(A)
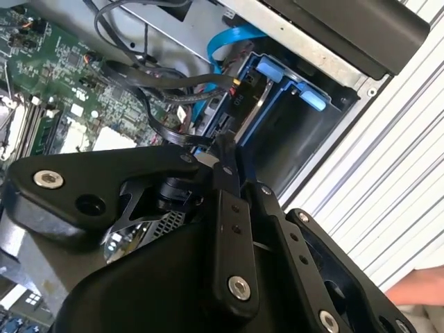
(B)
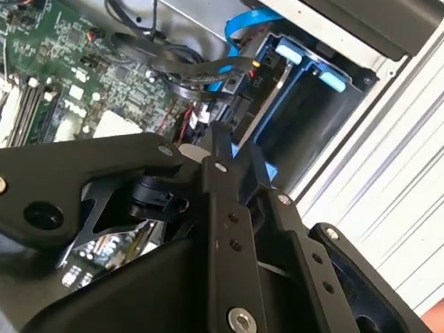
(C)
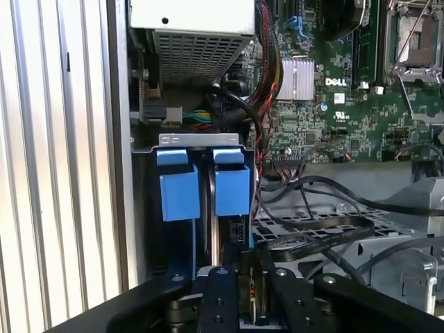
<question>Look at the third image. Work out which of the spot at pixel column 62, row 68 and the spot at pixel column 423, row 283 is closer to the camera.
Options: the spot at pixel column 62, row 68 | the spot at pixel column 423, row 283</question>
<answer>the spot at pixel column 423, row 283</answer>
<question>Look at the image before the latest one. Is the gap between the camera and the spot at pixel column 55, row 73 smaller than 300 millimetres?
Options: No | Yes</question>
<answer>No</answer>
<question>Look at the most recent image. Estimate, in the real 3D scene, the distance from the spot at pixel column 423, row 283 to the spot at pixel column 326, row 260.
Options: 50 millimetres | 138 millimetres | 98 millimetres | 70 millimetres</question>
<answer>70 millimetres</answer>
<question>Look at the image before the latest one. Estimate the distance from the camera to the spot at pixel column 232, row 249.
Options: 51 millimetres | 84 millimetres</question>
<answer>84 millimetres</answer>
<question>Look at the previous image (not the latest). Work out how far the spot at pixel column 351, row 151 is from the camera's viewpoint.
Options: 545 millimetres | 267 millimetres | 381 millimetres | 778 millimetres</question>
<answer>381 millimetres</answer>
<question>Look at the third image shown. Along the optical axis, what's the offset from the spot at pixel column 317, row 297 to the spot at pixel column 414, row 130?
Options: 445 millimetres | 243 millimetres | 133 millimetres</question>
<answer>243 millimetres</answer>
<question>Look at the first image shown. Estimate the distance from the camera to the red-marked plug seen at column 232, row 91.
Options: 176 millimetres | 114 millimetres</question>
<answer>176 millimetres</answer>
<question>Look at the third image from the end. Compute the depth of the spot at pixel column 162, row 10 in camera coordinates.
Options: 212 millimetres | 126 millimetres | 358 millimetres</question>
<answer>212 millimetres</answer>
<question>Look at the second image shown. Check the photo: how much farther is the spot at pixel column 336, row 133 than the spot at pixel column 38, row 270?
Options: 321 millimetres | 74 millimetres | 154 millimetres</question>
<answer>154 millimetres</answer>
